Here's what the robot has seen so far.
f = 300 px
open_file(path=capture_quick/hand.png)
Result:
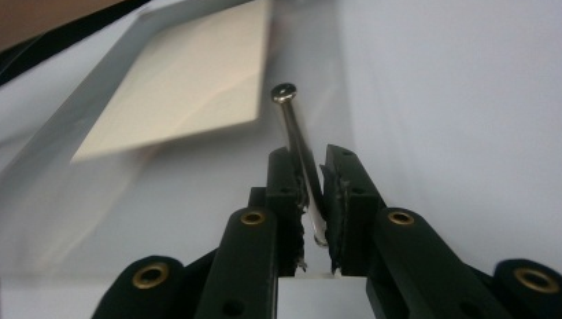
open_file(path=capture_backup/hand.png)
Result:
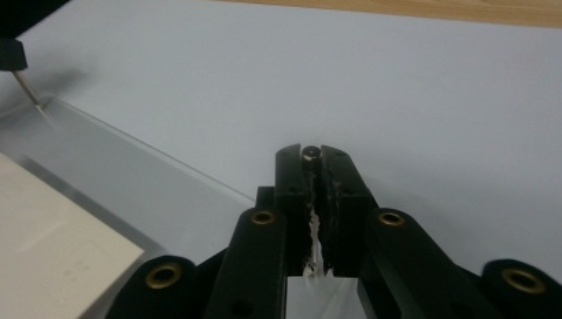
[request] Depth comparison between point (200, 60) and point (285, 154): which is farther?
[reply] point (200, 60)
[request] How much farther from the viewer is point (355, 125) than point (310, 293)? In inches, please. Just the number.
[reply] 2.1
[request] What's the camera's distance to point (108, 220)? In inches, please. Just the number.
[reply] 7.4
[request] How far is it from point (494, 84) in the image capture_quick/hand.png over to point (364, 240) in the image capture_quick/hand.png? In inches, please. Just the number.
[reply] 6.8
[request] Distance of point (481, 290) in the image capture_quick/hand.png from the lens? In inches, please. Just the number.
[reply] 2.0
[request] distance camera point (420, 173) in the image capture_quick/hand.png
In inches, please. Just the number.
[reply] 6.5
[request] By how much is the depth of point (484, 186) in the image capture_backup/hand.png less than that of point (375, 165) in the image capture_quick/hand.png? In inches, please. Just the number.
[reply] 1.5
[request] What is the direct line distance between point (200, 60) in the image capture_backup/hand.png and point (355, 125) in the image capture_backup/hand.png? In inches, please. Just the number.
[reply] 6.5
